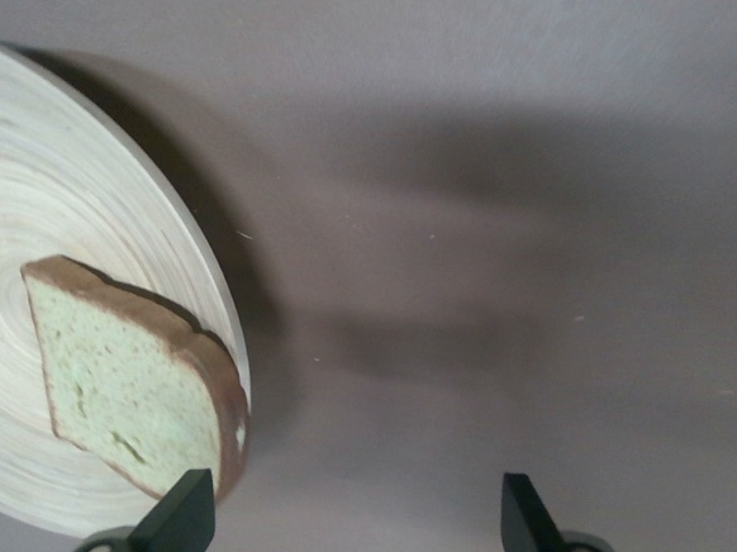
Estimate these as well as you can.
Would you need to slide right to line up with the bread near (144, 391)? No.
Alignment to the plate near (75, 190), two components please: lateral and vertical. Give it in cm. left 14.7, up 10.7
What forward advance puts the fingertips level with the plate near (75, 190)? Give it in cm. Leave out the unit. 9.3
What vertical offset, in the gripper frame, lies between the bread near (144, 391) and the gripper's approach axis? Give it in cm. up 0.6
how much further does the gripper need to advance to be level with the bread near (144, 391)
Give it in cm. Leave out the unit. 8.7
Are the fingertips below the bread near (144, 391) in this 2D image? Yes.
